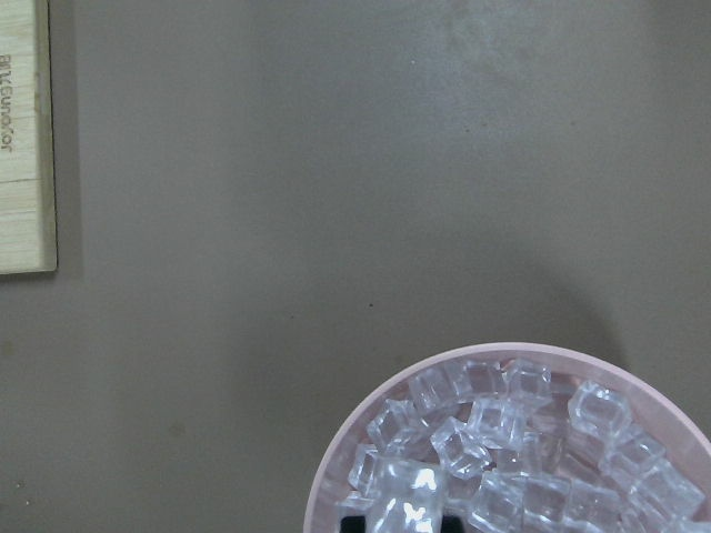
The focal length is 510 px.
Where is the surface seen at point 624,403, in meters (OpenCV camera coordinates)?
(0.130, 0.068, 0.250)

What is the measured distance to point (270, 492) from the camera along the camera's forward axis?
0.350 metres

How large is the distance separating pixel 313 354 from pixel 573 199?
0.198m

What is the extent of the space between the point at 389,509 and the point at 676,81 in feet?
1.020

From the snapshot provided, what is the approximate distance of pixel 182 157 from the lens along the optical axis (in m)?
0.365

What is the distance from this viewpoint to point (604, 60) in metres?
0.326

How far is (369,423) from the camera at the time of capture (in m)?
0.278

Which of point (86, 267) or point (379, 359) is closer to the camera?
point (379, 359)

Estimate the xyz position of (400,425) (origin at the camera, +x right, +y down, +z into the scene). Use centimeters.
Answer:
(2.4, 8.8, 28.2)

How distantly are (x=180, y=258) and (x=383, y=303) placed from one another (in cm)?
14.8

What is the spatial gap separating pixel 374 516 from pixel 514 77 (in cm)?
28.1

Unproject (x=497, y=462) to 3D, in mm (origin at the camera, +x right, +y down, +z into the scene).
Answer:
(78, 110, 286)

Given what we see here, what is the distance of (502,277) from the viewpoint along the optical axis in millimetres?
332

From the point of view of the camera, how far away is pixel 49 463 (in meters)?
0.374

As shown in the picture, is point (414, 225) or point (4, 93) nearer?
point (414, 225)

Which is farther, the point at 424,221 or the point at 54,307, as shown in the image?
the point at 54,307

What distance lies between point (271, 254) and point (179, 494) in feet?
0.592

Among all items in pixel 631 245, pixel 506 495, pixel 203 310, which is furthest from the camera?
pixel 203 310

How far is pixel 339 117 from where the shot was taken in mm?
350

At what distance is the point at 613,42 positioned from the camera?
1.069ft

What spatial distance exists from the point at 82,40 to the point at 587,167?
0.367 m

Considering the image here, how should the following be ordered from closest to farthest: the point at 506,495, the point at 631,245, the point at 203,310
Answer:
the point at 506,495
the point at 631,245
the point at 203,310

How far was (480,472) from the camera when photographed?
11.19 inches
